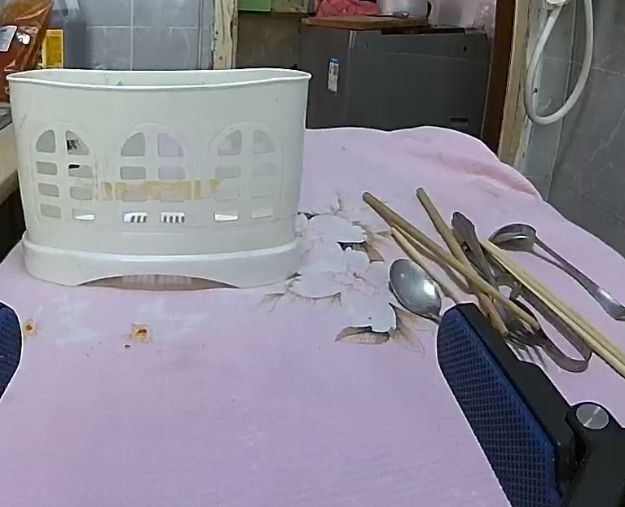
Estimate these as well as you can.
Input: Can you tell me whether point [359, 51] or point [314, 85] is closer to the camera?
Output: point [359, 51]
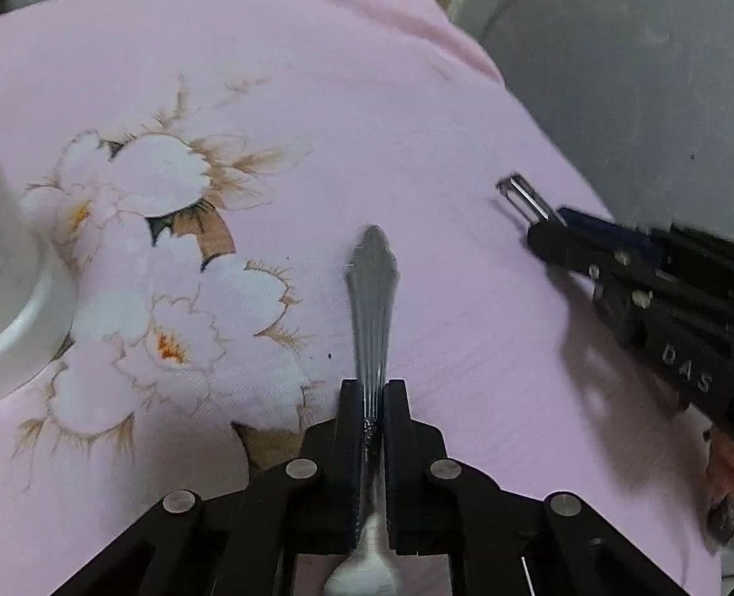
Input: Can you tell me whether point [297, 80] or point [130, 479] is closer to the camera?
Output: point [130, 479]
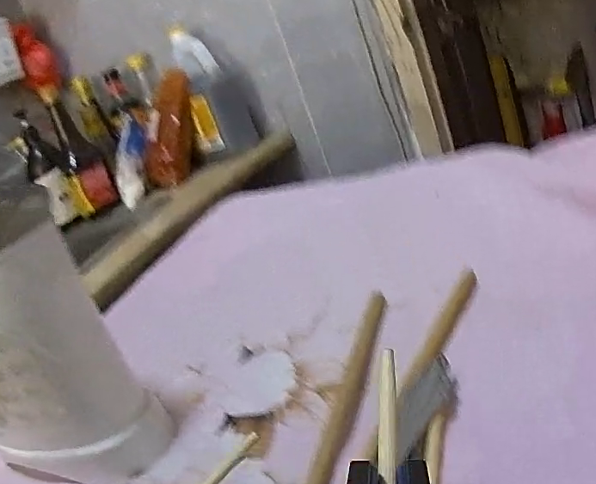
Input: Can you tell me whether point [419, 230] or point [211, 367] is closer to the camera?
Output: point [211, 367]
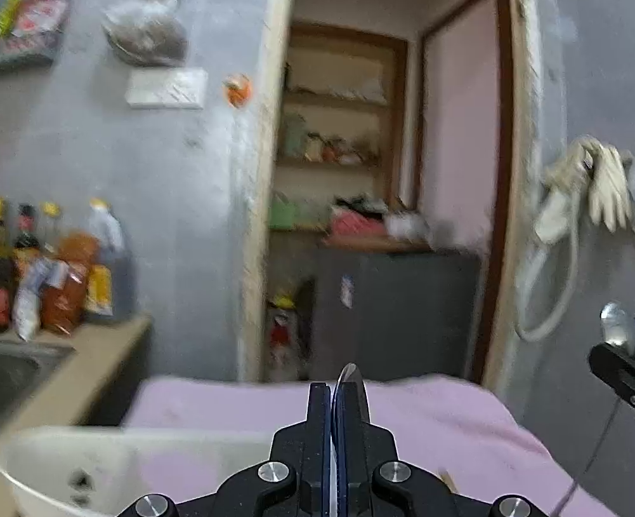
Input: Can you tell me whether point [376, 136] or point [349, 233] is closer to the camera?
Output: point [349, 233]
